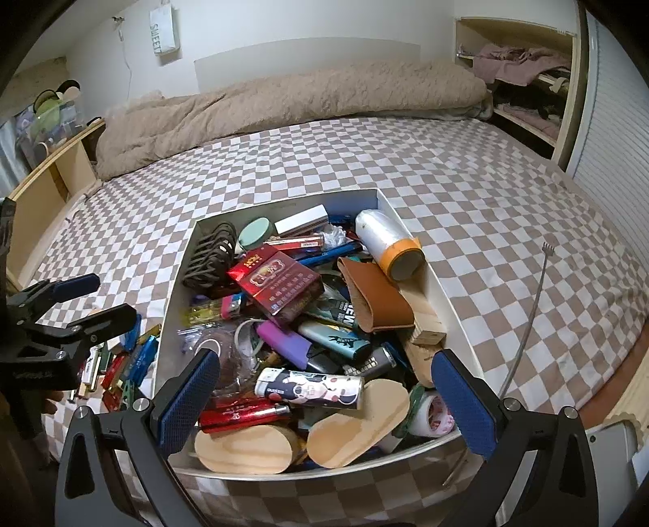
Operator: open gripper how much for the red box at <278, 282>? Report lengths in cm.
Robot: My estimate is 5.4 cm.
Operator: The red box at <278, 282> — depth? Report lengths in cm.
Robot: The camera is 22.2 cm from the red box at <278, 282>.
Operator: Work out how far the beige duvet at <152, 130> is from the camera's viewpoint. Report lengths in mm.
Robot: The beige duvet at <152, 130> sits about 749 mm away.
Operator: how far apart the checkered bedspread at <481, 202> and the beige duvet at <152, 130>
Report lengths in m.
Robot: My estimate is 1.240 m.
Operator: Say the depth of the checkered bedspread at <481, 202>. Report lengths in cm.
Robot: 47.3 cm, roughly.
